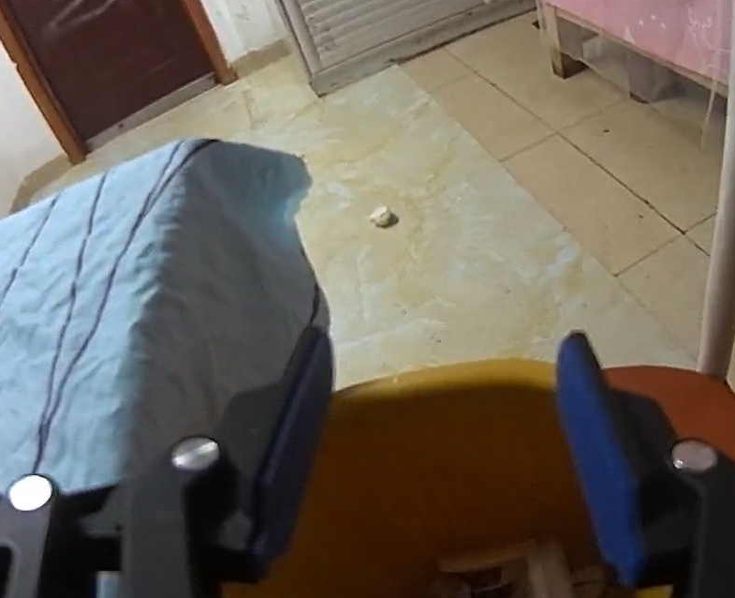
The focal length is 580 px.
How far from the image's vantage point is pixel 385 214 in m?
1.44

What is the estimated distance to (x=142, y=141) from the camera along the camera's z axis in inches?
93.07

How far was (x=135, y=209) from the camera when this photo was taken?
11.41 inches

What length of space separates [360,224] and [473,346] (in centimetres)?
50.8

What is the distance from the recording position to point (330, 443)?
311 millimetres

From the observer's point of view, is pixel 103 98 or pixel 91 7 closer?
pixel 91 7

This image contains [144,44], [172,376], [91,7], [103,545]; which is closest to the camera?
[103,545]

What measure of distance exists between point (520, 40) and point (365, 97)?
1.938 ft

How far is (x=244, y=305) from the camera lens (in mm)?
313

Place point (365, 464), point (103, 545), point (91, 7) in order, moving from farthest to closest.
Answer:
1. point (91, 7)
2. point (365, 464)
3. point (103, 545)

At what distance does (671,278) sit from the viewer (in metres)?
1.02

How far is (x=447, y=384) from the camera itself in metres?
0.29

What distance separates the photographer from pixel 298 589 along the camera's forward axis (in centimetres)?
31.4

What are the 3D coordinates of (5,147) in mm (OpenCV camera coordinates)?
(-1776, -637, 2319)

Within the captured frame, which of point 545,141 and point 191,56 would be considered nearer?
point 545,141

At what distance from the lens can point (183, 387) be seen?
23.2cm

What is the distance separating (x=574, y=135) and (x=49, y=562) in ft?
5.00

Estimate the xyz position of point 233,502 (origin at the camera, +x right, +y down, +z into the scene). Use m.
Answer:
(-0.019, 0.029, 0.077)

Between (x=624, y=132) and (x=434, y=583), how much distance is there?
128.5 cm

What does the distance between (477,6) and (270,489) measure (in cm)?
222.3

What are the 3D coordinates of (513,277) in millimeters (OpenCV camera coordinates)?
(301, -41, 1171)

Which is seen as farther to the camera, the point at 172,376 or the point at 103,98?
the point at 103,98

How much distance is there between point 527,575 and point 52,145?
2.76m
